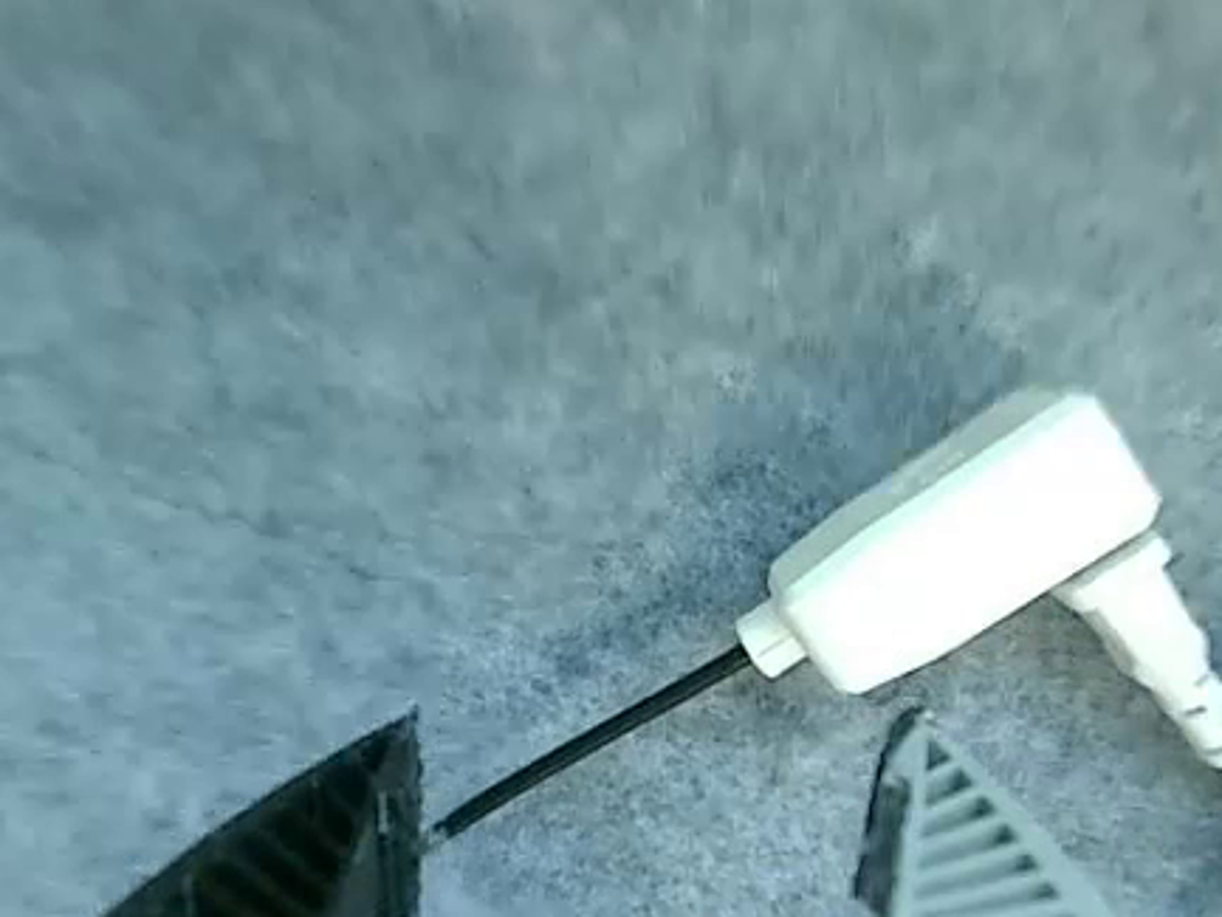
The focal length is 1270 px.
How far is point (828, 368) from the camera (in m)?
0.208
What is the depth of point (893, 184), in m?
0.205
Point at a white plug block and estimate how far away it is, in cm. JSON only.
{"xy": [1034, 486], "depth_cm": 17.2}
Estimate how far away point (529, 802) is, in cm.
21.9
